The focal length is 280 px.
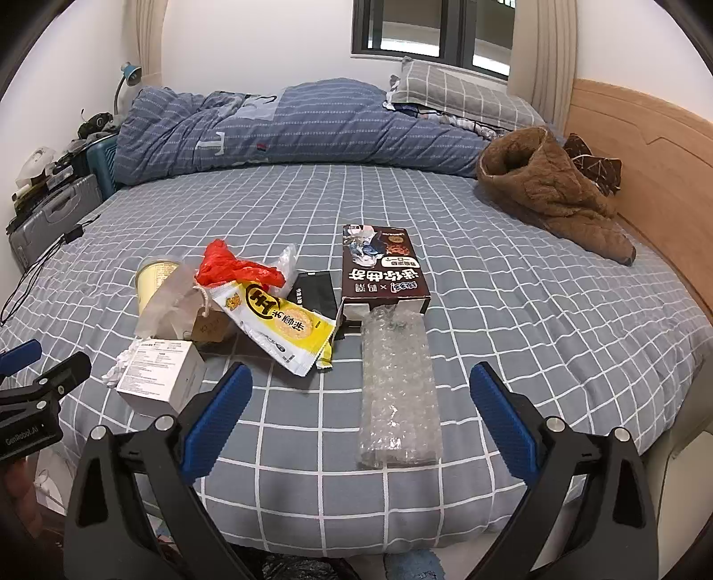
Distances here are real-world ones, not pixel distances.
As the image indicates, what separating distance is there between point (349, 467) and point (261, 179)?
2.586ft

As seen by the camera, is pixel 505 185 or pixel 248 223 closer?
pixel 248 223

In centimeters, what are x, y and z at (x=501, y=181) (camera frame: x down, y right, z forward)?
(-26.9, 34.1, 57.8)

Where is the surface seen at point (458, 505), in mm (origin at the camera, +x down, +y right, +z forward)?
(173, 78, 163)

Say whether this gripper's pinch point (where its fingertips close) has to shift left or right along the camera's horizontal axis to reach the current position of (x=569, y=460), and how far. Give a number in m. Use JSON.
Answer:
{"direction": "right", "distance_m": 0.054}

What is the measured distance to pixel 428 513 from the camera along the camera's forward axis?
0.160 metres

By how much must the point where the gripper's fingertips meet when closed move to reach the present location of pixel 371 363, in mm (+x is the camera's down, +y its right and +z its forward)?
(25, 6, 100)

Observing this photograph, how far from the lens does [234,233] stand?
459 millimetres

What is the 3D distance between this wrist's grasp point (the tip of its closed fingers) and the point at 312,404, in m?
0.116

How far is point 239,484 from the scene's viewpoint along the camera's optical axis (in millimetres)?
159

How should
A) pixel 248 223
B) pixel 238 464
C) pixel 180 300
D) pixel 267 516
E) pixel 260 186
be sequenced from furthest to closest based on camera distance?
pixel 260 186 > pixel 248 223 > pixel 180 300 > pixel 238 464 > pixel 267 516

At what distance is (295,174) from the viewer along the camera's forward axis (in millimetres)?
771

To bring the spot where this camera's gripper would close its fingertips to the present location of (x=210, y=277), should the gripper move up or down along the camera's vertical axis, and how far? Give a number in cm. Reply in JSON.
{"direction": "up", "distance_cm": 5.1}

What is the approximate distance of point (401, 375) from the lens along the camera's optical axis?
21.7cm

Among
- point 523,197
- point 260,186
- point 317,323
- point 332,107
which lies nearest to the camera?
point 317,323

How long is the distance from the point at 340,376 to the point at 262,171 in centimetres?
78.8

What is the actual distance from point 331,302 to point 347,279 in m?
0.046

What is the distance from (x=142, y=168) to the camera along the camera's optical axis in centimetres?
71.1

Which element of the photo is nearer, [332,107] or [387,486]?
[387,486]

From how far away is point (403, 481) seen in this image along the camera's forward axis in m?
0.173

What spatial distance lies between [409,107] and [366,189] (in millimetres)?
430

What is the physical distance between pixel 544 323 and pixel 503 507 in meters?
0.242

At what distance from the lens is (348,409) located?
0.710 ft

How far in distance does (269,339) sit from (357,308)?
3.68 inches

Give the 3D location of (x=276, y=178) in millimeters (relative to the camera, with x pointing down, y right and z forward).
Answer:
(-335, -254, 739)

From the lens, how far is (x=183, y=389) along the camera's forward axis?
0.633 ft
